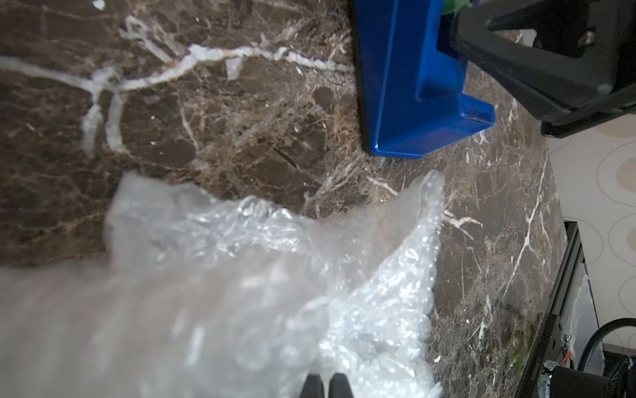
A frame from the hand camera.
distance camera to the point at (30,267) ... 10.4cm.
the point at (588,311) camera distance ... 54.4cm.
depth to the point at (483,168) ... 32.6cm.
spatial distance the point at (483,168) to the point at (24,214) ... 35.6cm.
3D distance between the point at (393,163) and the point at (588,311) ... 58.9cm.
the point at (607,270) to the point at (30,267) dist ... 77.6cm.
the point at (393,163) camera depth ... 23.1cm.
camera depth of the point at (24,214) ... 10.5cm.
